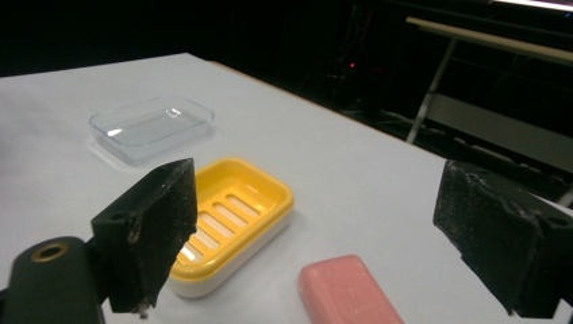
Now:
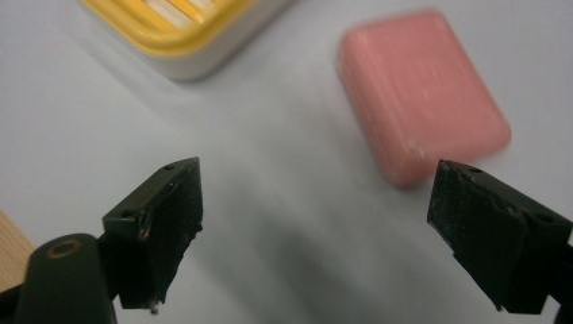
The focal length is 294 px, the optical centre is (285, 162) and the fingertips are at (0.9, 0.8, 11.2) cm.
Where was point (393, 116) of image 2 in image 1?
out of view
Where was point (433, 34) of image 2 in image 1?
[355, 269]
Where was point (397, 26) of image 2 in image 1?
[334, 264]
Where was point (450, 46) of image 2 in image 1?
[367, 278]
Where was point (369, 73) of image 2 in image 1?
[320, 295]
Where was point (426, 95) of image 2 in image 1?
[356, 312]
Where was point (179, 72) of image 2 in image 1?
[191, 292]
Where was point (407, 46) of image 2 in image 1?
[341, 277]
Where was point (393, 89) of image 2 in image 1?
[336, 307]
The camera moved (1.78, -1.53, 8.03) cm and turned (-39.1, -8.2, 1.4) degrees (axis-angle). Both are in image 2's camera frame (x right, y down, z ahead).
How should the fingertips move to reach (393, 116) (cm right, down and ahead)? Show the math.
Same point in image 1: out of view, so can't triangulate
Depth by eye ≈ 12.5 cm
Right of the camera = (x - centre x) × depth / focal length = (393 - 285) × 12.5 / 294 = 4.6 cm
Down from the camera = (y - centre y) × depth / focal length = (116 - 162) × 12.5 / 294 = -2.0 cm
From the fingertips = (right, down, depth) - fingertips = (4.6, -2.0, 12.5) - (0.9, 0.8, 11.2) = (3.7, -2.8, 1.3) cm
Is that point where the fingertips would close? no
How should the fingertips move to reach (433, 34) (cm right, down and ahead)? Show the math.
Same point in image 1: (355, 269)
Lens distortion: small
Corrected for the turn = (355, 269) rotated by (39.1, 8.2, -1.4) degrees = (403, 57)
Disparity in x = 403 - 433 = -30 px
Pixels from centre = 403 - 285 = 118 px
Depth = (focal length × move right - pixels from centre × move ahead) / disparity = (294 × 1.78 - 118 × 8.03) / (-30) = (523.32 - 947.54) / (-30) = -424.22 / (-30) = 14.1 cm
Right of the camera = (x - centre x) × depth / focal length = (433 - 285) × 14.1 / 294 = 7.1 cm
Down from the camera = (y - centre y) × depth / focal length = (34 - 162) × 14.1 / 294 = -6.1 cm
From the fingertips = (right, down, depth) - fingertips = (7.1, -6.1, 14.1) - (0.9, 0.8, 11.2) = (6.2, -6.9, 2.9) cm
Is that point where the fingertips would close? no
